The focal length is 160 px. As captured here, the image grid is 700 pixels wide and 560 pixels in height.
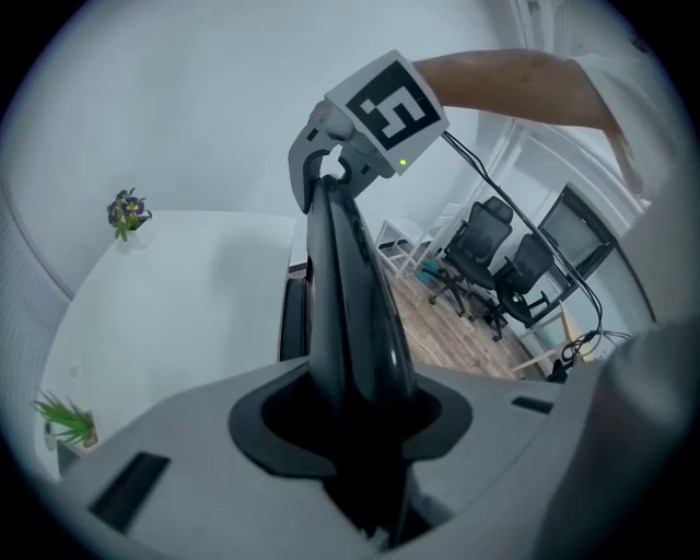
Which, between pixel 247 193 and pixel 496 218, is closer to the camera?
pixel 247 193

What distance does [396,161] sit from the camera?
0.127 m

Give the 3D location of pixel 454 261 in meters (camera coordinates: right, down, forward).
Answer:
(0.933, -0.135, 1.299)

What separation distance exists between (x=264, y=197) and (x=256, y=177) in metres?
0.116

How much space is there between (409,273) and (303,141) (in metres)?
1.779

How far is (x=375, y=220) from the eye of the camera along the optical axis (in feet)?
4.768

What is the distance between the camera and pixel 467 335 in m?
1.395

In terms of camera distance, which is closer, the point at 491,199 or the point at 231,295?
the point at 231,295

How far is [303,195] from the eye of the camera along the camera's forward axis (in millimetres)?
176

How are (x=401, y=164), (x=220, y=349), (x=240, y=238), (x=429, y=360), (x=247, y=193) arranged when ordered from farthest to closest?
1. (x=429, y=360)
2. (x=247, y=193)
3. (x=240, y=238)
4. (x=220, y=349)
5. (x=401, y=164)

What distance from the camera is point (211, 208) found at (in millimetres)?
633

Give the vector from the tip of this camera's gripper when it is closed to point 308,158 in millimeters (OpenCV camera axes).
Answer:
(-49, -179, 38)

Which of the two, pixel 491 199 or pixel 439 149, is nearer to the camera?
pixel 439 149

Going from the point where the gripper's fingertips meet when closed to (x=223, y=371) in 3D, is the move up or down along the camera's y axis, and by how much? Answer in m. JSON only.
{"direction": "down", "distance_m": 0.083}

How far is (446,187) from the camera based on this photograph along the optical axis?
5.621ft

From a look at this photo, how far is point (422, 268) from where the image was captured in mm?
1870

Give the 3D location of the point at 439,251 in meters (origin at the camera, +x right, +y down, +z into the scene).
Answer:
(1.290, -0.373, 2.152)

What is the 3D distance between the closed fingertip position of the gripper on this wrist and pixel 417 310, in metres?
1.485

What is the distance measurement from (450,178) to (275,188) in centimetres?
195.7

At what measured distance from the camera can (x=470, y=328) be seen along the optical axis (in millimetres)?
1467

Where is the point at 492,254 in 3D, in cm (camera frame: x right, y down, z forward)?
(155.4, -24.8, 143.3)

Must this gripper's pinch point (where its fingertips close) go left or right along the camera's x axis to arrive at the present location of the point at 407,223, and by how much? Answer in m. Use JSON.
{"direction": "right", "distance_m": 0.600}

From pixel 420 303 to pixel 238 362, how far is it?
156.4 cm

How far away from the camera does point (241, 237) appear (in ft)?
1.211

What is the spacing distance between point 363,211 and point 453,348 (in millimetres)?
1418

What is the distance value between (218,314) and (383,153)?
327 mm

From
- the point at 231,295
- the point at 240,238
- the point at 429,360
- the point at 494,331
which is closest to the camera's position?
the point at 231,295
